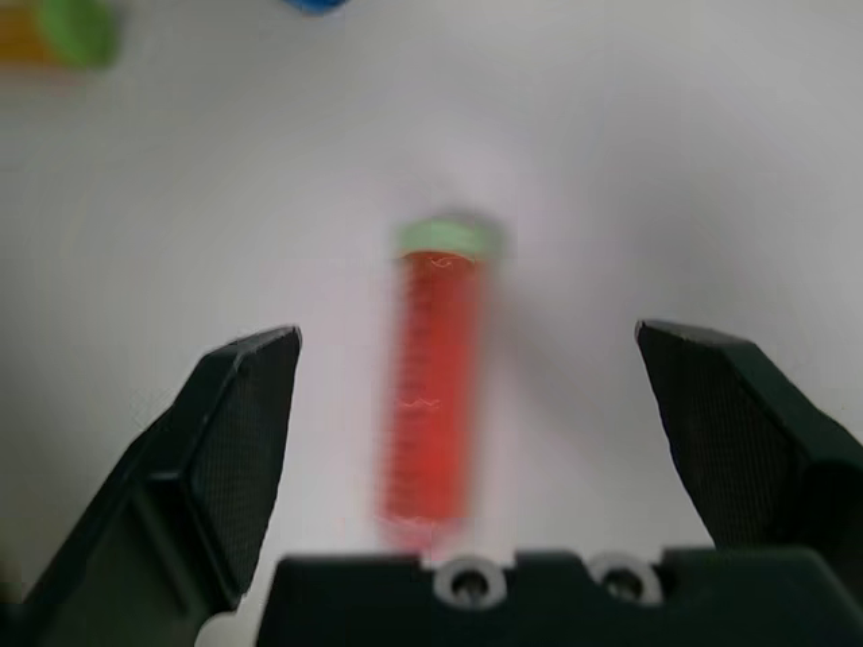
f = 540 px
> Where along the depth axis is the red-orange tube, counting from the camera?
177 mm
> Tell me how wide the red-orange tube is.
27 mm
